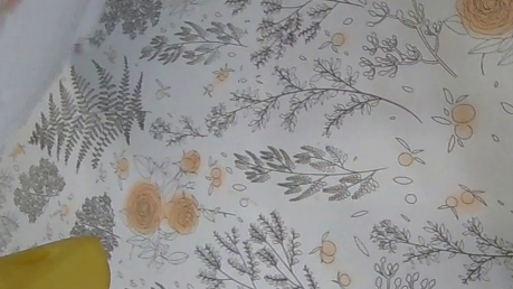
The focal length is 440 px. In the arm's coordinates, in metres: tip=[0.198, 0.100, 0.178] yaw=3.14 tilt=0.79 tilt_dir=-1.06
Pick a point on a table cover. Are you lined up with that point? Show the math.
Table cover: at (349, 100)
Where the gripper would land if it went straight down: (458, 212)
Error right in the image ≈ -0.061 m
Error up in the image ≈ 0.070 m
Image right, in the arm's axes = (cos(yaw), sin(yaw)) = (cos(3.14), sin(3.14)) = (-1.000, 0.002)
Image up, in the arm's axes = (-sin(yaw), cos(yaw)) = (-0.002, -1.000)
Move = error right × image right + error up × image up = -0.061 × (-1.000, 0.002) + 0.070 × (-0.002, -1.000) = (0.061, -0.070) m
Target = tip + move = (0.198, 0.100) + (0.061, -0.070) = (0.259, 0.030) m
Length of the move = √(0.061² + (-0.070)²) = 0.093 m
Lined up (within 0.02 m)? 0.093 ≥ 0.02, so no
